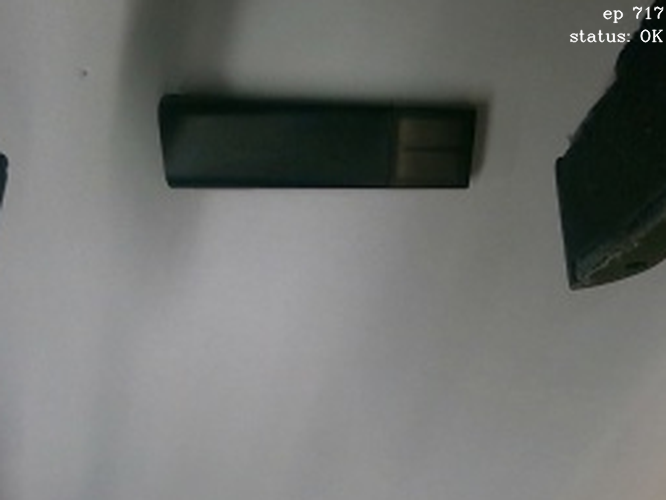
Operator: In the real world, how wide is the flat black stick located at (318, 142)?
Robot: 0.016 m
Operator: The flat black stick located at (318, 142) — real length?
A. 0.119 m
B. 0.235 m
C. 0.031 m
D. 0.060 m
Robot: D
